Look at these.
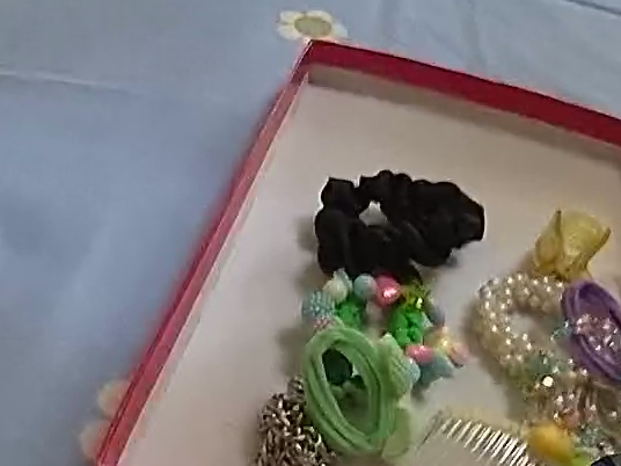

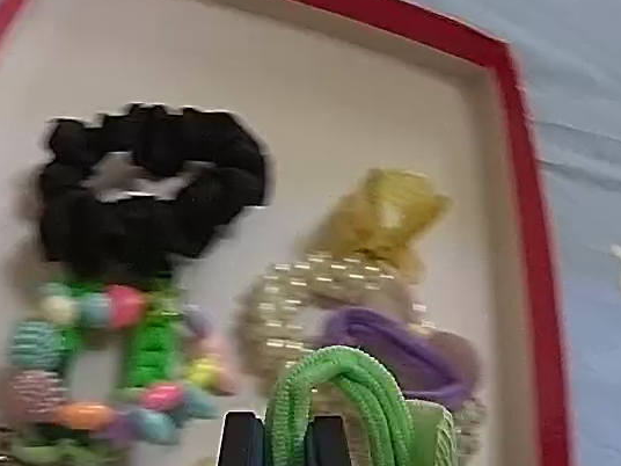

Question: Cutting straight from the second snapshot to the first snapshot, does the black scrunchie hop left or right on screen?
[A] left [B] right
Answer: [B]

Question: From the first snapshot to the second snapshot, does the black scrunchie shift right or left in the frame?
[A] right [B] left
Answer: [B]

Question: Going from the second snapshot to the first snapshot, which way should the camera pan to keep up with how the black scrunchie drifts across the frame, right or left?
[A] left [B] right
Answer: [B]

